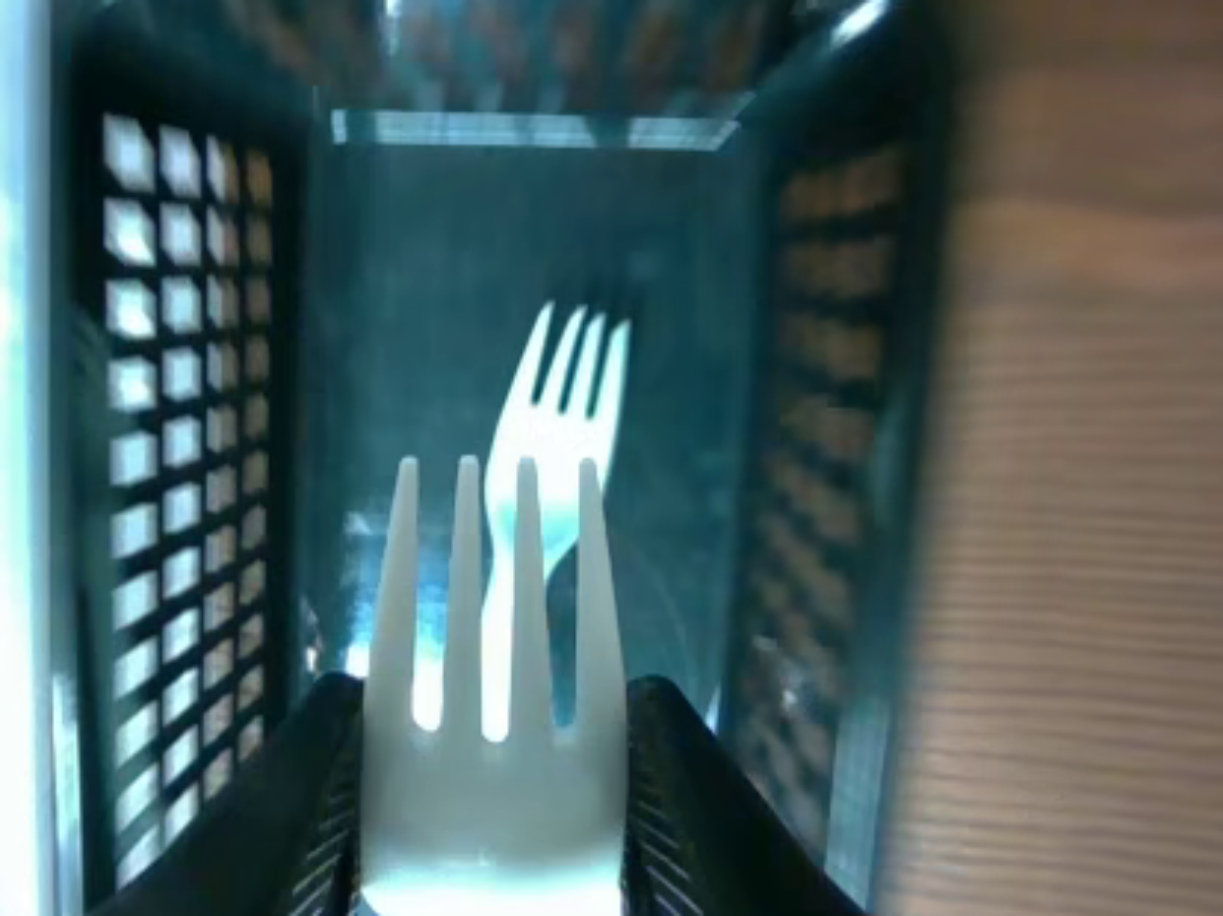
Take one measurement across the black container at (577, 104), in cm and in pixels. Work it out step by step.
Actual size ≈ 12.3 cm
Opposite edges: (51, 397), (926, 397)
Size in pixels = 926 - 51 = 875 px
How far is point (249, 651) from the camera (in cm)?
20.3
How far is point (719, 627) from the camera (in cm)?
21.3
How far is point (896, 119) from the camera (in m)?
0.136
